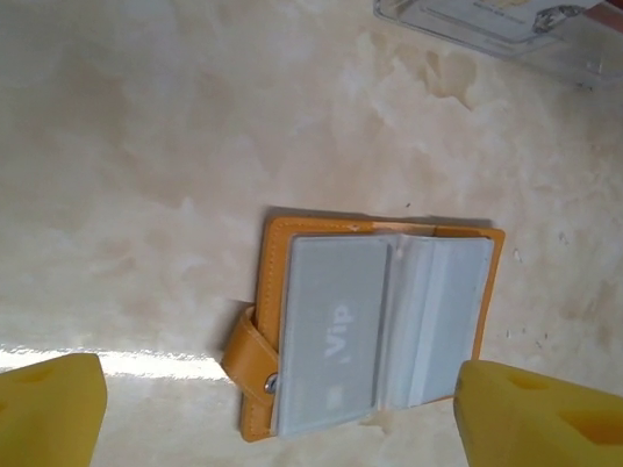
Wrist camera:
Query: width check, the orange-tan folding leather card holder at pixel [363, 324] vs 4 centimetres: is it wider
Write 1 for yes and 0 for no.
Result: 1
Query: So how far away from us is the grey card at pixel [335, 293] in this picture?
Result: 21.1 centimetres.
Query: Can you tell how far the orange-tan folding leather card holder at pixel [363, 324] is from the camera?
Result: 22.2 centimetres from the camera.
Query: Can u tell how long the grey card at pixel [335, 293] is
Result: I'd put the grey card at pixel [335, 293] at 9.2 centimetres.
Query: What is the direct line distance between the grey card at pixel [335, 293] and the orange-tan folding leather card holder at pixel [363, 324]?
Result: Somewhere around 2.5 centimetres.
